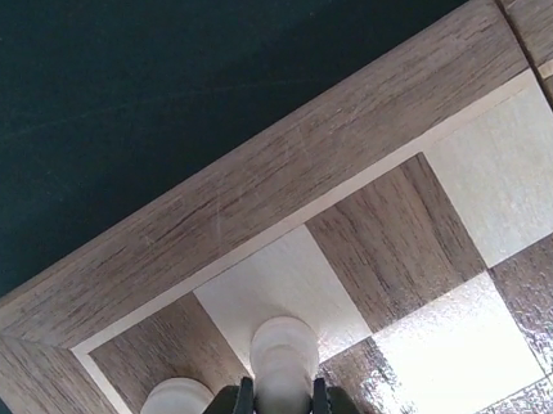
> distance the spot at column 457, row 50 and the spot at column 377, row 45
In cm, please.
Straight line: 2.9 cm.
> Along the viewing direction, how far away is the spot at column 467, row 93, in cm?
It's roughly 10.6 cm from the lens.
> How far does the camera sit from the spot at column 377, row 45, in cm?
About 12.9 cm.
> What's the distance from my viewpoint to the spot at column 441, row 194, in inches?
The spot at column 441, row 194 sits about 4.3 in away.
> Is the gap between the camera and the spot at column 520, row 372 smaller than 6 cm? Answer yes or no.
No
